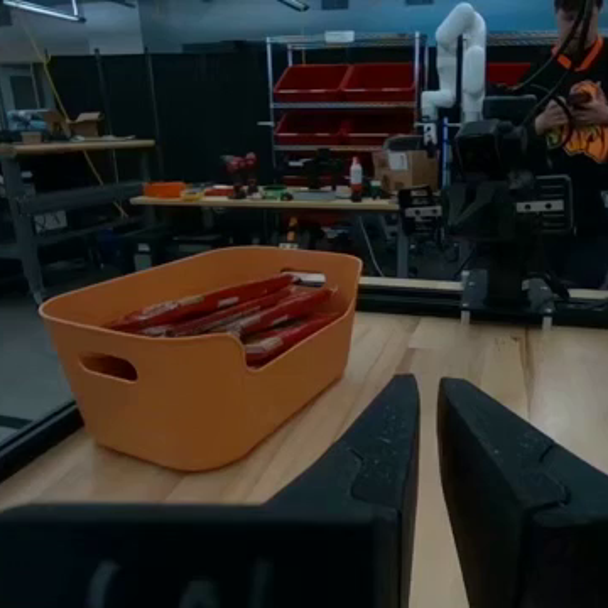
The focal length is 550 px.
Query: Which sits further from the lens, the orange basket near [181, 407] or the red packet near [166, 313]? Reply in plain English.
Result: the red packet
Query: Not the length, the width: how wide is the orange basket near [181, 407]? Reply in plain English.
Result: roughly 9.9in
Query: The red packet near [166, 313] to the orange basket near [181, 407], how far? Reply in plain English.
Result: It's about 4.4in.
